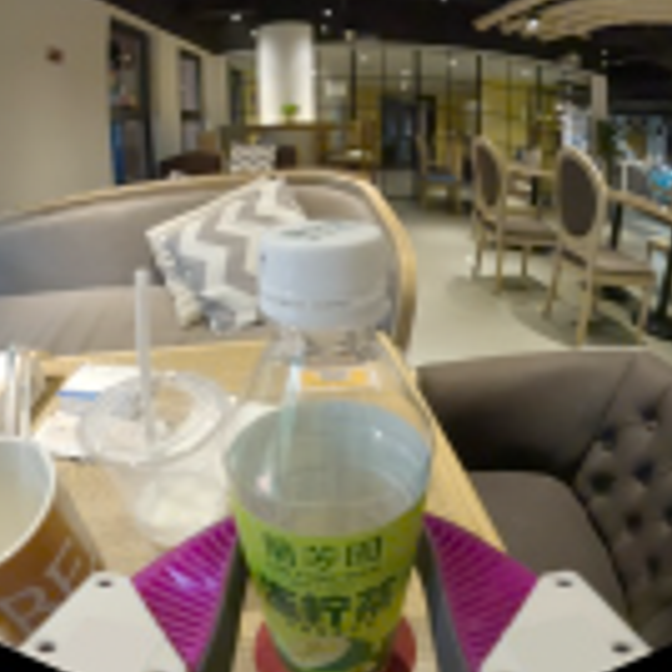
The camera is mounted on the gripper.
In terms of distance to the camera, between the point at (308,664) and the point at (122,258) the larger belongs to the point at (122,258).
In terms of distance to the camera, between the point at (463,112) and the point at (549,22) the larger belongs to the point at (463,112).
In terms of distance to the camera, between the point at (117,258) and the point at (373,87) the larger belongs to the point at (373,87).
The distance separating the point at (122,258) and the point at (308,664) is roughly 1.45 m.
The point at (398,343) sits 1.00 m from the camera.
